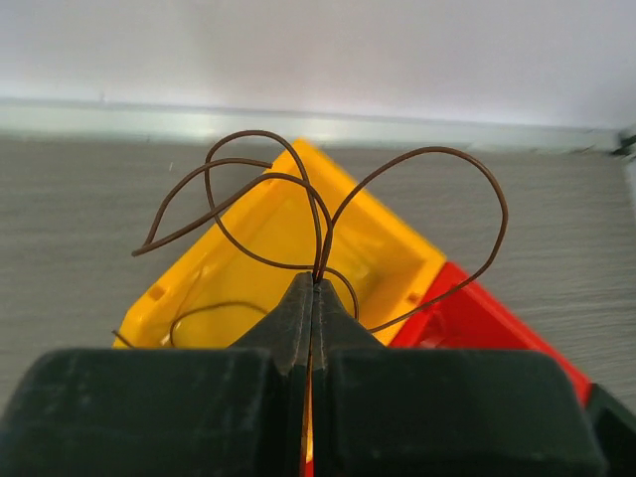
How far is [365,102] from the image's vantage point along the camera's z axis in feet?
1.113

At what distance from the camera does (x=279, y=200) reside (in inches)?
11.37

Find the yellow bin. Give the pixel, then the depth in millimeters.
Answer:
(259, 269), 296 millimeters

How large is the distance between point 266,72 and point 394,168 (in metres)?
0.132

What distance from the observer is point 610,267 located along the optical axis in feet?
1.217

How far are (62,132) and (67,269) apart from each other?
106mm

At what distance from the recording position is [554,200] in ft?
1.237

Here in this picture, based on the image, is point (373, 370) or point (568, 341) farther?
point (568, 341)

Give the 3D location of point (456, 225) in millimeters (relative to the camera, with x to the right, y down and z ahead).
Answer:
(120, -11, 341)

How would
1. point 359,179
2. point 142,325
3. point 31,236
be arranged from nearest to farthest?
point 142,325, point 31,236, point 359,179

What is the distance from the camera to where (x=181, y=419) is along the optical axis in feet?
0.101

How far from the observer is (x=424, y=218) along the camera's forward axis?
334 mm

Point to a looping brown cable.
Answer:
(316,260)

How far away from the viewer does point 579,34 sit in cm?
27.4

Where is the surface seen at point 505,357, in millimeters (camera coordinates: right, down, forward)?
(17, 11, 35)

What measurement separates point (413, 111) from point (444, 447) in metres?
0.365

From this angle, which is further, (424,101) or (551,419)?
(424,101)

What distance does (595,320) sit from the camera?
0.351 meters

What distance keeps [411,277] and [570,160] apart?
0.270 metres
